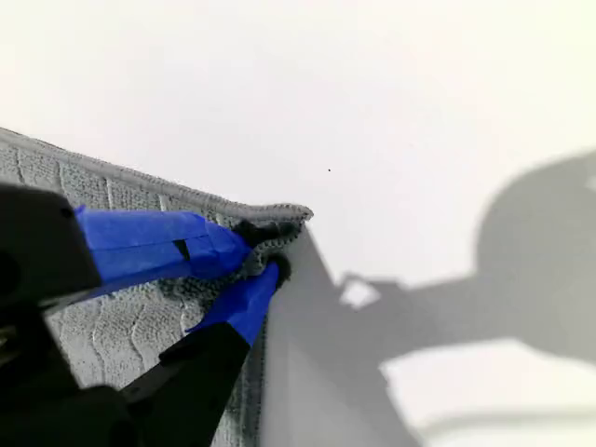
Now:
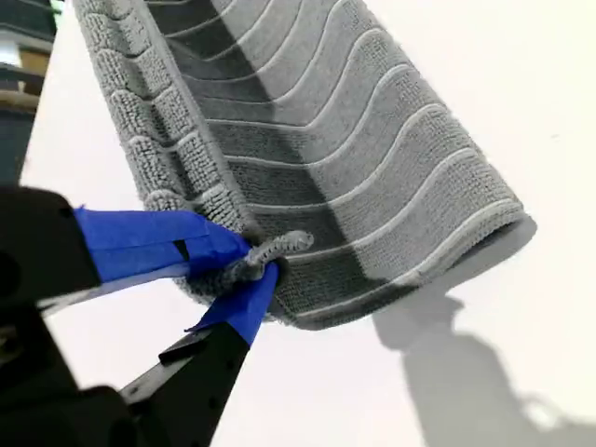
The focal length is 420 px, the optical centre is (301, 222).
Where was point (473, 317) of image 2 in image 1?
out of view
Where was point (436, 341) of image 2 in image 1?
out of view
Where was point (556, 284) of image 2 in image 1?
out of view
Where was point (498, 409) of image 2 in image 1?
out of view
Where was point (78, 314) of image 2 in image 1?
out of view
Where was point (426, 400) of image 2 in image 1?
out of view
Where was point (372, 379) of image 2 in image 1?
out of view
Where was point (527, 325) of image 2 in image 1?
out of view
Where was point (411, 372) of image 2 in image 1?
out of view
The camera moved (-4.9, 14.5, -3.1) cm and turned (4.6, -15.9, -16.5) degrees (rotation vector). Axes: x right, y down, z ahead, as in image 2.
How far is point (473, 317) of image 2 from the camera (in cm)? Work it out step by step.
Match in image 1: out of view, so can't triangulate
Depth by eye: about 18.5 cm
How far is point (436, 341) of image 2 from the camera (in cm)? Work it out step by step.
Match in image 1: out of view, so can't triangulate
Depth by eye: about 19.6 cm
